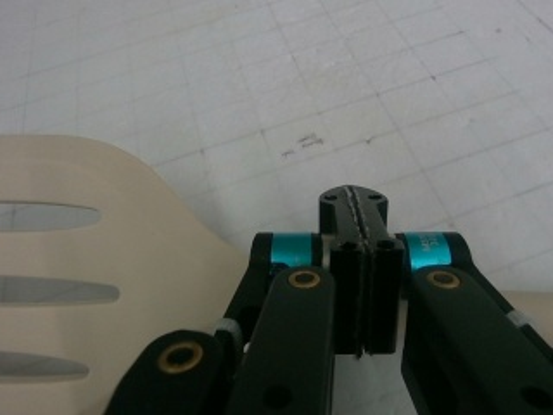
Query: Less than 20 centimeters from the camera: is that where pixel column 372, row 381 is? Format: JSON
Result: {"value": true}
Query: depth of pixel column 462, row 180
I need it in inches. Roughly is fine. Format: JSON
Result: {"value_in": 5}
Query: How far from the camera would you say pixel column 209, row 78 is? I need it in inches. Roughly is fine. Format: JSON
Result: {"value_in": 6}
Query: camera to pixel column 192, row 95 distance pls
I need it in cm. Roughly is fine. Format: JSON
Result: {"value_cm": 16}
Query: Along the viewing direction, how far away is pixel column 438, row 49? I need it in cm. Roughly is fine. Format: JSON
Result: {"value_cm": 14}
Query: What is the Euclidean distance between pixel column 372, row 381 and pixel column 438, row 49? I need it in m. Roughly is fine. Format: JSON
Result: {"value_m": 0.13}
